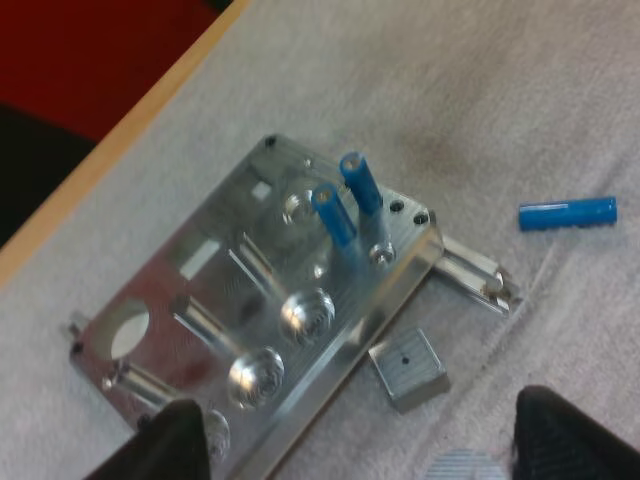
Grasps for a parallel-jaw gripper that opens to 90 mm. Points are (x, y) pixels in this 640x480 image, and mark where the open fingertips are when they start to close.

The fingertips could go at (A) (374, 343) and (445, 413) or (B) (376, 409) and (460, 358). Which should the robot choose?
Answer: B

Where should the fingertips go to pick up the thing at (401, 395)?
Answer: [[368, 415], [459, 340]]

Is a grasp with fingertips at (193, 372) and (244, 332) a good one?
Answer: No

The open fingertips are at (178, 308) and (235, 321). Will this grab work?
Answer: Yes

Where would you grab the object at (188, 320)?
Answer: [[183, 344], [220, 302]]

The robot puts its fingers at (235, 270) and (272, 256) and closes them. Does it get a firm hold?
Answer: Yes

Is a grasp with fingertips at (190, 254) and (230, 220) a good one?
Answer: No

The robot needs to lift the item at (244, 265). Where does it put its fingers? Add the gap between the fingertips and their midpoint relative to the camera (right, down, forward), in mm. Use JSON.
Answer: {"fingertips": [[232, 281], [274, 245]], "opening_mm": 39, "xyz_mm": [-56, 9, 433]}

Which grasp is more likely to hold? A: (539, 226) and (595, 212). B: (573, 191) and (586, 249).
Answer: B

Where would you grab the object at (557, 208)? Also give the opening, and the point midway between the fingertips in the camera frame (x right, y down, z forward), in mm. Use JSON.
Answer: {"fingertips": [[565, 197], [568, 242]], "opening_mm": 39, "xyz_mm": [171, -23, 446]}

